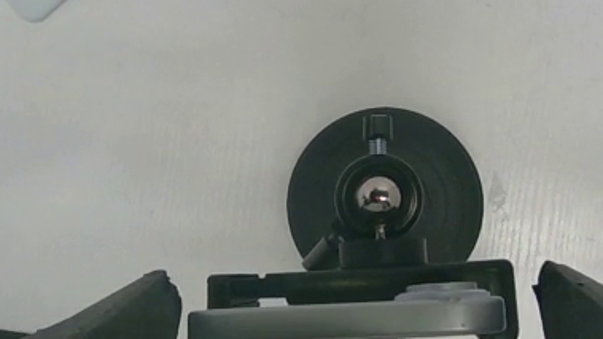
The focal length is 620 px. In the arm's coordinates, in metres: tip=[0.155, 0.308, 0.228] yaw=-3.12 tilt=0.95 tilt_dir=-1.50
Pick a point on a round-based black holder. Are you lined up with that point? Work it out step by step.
Round-based black holder: pixel (384, 180)
Where the gripper would land, going straight down: (364, 278)
Offset right in the image ≈ 0.005 m
Offset up in the image ≈ 0.029 m
Image right, in the arm's axes = (cos(yaw), sin(yaw)) = (cos(-3.12), sin(-3.12)) = (-1.000, -0.022)
Image up, in the arm's axes = (-sin(yaw), cos(yaw)) = (0.022, -1.000)
Move = offset right × image right + offset up × image up = 0.005 × (-1.000, -0.022) + 0.029 × (0.022, -1.000) = (-0.004, -0.029) m
Goal = tip + move = (0.155, 0.308) + (-0.004, -0.029) = (0.151, 0.279) m
Distance to move = √((-0.004)² + (-0.029)²) = 0.029 m
Lined up (within 0.02 m)? 0.029 ≥ 0.02, so no
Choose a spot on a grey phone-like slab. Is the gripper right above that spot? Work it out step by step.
Grey phone-like slab: pixel (346, 320)
Where the gripper would land, going straight down: (364, 278)
Offset right in the image ≈ -0.002 m
Offset up in the image ≈ -0.009 m
Image right, in the arm's axes = (cos(yaw), sin(yaw)) = (cos(-3.12), sin(-3.12)) = (-1.000, -0.022)
Image up, in the arm's axes = (-sin(yaw), cos(yaw)) = (0.022, -1.000)
Move = offset right × image right + offset up × image up = -0.002 × (-1.000, -0.022) + (-0.009) × (0.022, -1.000) = (0.002, 0.009) m
Goal = tip + move = (0.155, 0.308) + (0.002, 0.009) = (0.157, 0.317) m
Distance to move = √(0.002² + 0.009²) = 0.009 m
Lined up (within 0.02 m)? 0.009 < 0.02, so yes
